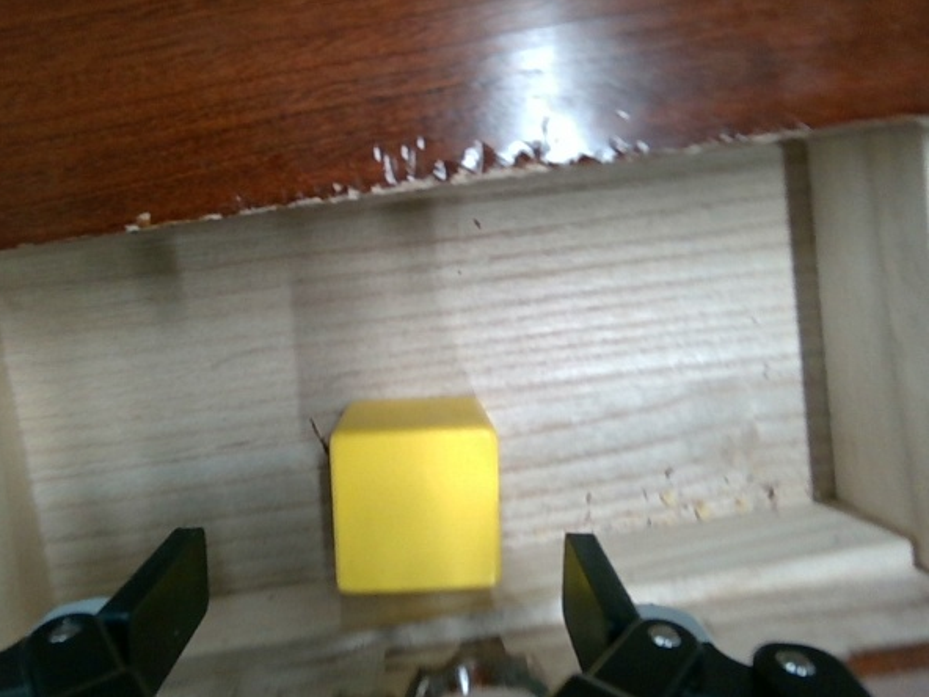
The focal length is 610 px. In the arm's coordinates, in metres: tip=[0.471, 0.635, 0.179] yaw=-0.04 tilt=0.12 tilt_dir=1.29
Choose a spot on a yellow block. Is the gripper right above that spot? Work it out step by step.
Yellow block: pixel (415, 465)
Spot straight below the gripper: (391, 531)
Error right in the image ≈ 0.007 m
Error up in the image ≈ 0.019 m
Image right, in the arm's axes = (cos(yaw), sin(yaw)) = (cos(-0.04), sin(-0.04)) = (0.999, -0.040)
Image up, in the arm's axes = (-sin(yaw), cos(yaw)) = (0.040, 0.999)
Move = error right × image right + error up × image up = 0.007 × (0.999, -0.040) + 0.019 × (0.040, 0.999) = (0.008, 0.019) m
Goal = tip + move = (0.471, 0.635) + (0.008, 0.019) = (0.479, 0.654) m
Distance to move = √(0.008² + 0.019²) = 0.021 m
Lined up (within 0.02 m)? 0.021 ≥ 0.02, so no
